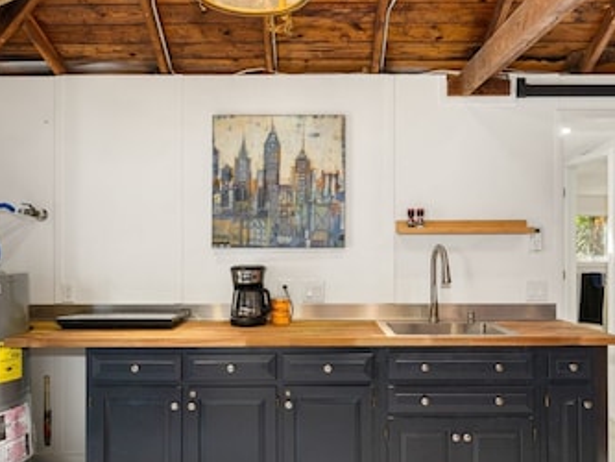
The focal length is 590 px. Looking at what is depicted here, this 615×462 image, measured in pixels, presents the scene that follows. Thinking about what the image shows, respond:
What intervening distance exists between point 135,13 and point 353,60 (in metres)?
1.35

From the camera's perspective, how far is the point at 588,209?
712 cm

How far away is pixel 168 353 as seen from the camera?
3.08 m

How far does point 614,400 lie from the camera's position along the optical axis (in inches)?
194

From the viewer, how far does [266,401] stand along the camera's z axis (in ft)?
10.0

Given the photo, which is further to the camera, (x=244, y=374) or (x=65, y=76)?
(x=65, y=76)

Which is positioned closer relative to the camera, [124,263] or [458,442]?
[458,442]

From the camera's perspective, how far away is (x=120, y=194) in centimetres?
382

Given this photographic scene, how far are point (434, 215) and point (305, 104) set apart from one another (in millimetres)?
1098

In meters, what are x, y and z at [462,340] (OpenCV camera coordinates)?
(0.81, 0.58, 3.02)

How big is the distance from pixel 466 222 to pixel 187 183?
1798 mm

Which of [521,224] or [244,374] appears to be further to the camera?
[521,224]

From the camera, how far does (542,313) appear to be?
3.73 metres

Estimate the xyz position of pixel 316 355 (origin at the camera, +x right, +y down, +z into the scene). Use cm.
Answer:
(5, 66, 306)

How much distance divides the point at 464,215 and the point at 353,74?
3.79ft

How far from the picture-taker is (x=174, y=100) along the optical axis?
384 centimetres

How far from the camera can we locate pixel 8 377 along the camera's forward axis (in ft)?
10.1

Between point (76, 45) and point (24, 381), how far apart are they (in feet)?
6.74

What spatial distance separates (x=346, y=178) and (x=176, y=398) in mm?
1698

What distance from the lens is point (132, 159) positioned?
3.83m

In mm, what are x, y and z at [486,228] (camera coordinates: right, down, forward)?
(1125, -13, 3652)
